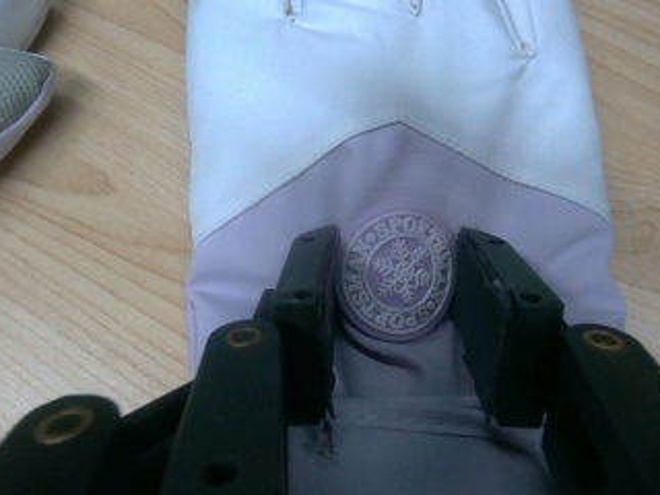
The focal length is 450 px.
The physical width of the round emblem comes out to 1 inch.
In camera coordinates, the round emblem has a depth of 4 inches.
